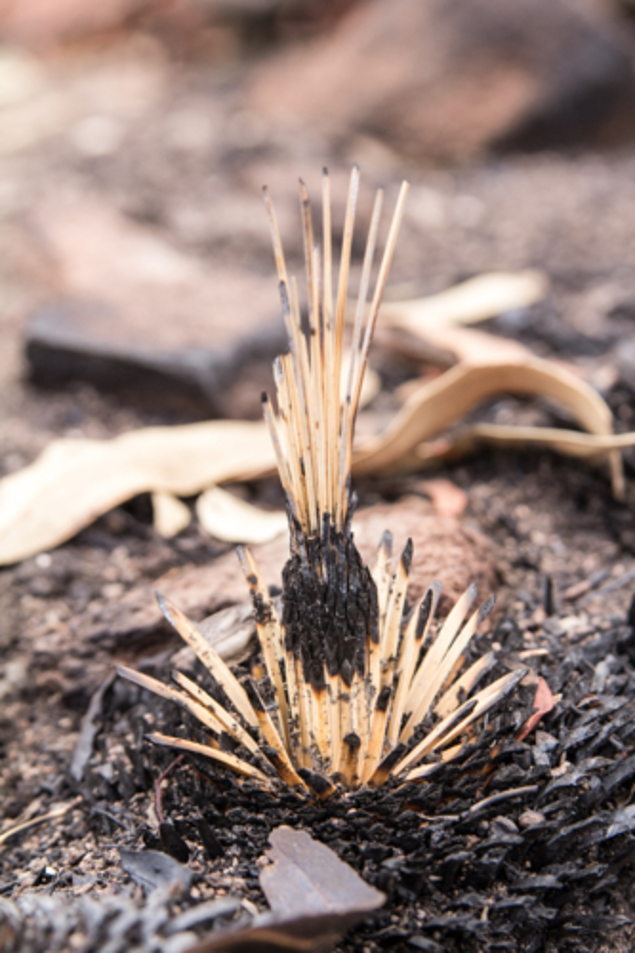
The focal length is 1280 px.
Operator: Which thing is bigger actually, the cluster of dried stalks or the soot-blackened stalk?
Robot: cluster of dried stalks
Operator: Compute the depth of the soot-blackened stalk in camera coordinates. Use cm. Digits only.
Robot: 31.0
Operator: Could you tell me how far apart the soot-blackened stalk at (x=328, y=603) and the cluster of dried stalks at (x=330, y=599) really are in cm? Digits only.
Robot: 0.1
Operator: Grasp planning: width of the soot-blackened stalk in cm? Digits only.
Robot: 2.3
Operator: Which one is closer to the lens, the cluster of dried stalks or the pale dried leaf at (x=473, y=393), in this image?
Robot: cluster of dried stalks
